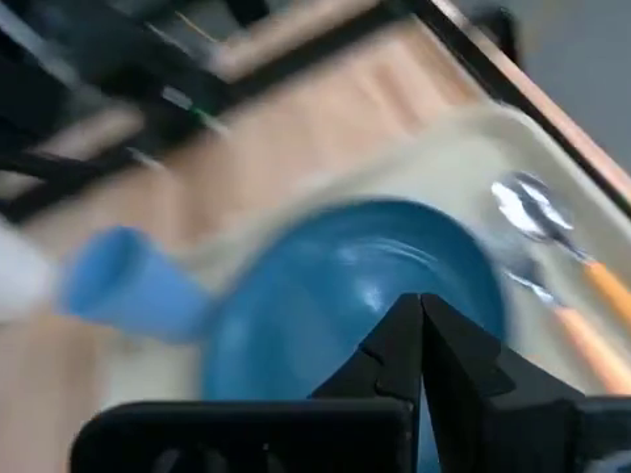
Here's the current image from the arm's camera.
Prompt: If a hook dragged the tray at [441, 168] horizontally until it reached the nearer side edge of the picture, would it move right or left?
Response: right

Prompt: To centre the tray at [441, 168], which direction would be productive to pan, right or left?
Response: right

Prompt: For the quickest grab of the cup, should the gripper parked at the left or right edge of the picture be used?
Response: left

